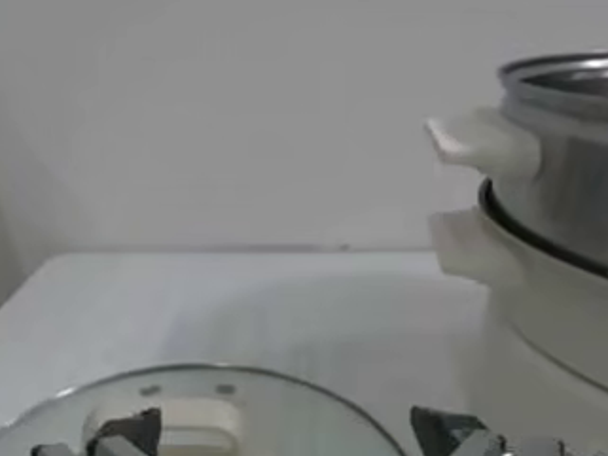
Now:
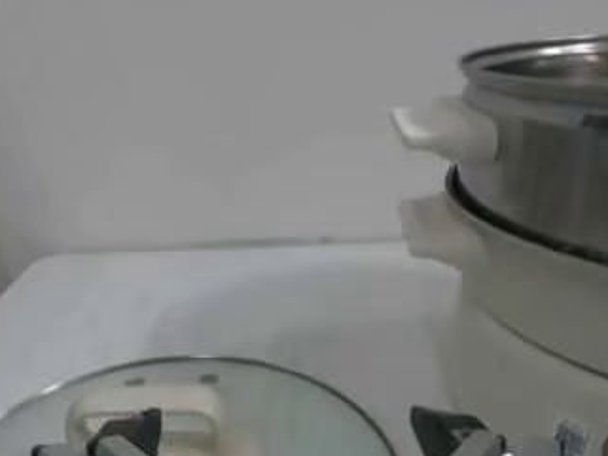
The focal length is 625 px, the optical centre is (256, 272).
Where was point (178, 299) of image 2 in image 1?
[194, 304]
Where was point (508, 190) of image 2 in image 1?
[549, 209]
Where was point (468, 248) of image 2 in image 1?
[504, 268]
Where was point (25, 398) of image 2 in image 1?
[38, 402]
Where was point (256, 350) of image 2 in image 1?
[273, 360]
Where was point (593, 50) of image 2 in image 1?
out of view
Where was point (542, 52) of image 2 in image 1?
[586, 64]
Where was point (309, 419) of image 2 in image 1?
[328, 434]
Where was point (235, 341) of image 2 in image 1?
[252, 349]
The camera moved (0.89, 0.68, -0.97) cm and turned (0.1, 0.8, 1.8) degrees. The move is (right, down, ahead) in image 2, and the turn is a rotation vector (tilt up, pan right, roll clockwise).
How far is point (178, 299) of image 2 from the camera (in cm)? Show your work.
Match in image 1: (194, 304)
Lens distortion: small
With the camera's turn undone = (194, 304) rotated by (-0.1, -0.8, -1.8) degrees = (186, 307)
Shift in x = 186 − 178 = 8 px, too small to triangulate
Depth by eye ≈ 58.8 cm
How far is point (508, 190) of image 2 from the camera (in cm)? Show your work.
Match in image 1: (549, 209)
Lens distortion: small
With the camera's turn undone = (549, 209) rotated by (-0.1, -0.8, -1.8) degrees = (536, 202)
Shift in x = 536 − 508 = 28 px
Pixels from centre = 536 − 256 = 280 px
Depth = (focal length × move right − pixels from centre × move ahead) / shift = (625 × 0.89 − 280 × (-0.97)) / 28 = (556.25 − (-271.6)) / 28 = 827.85 / 28 = 29.6 cm
